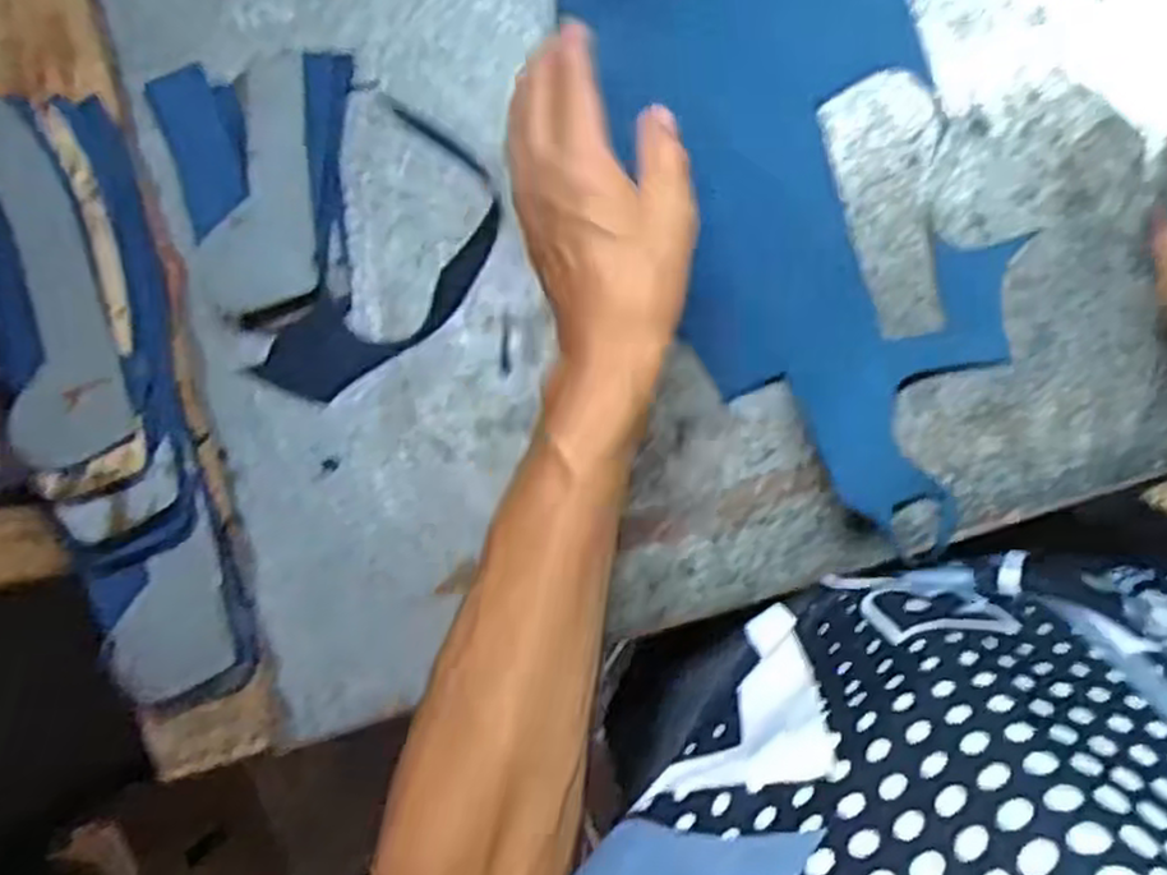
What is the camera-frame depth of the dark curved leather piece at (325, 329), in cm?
49.5
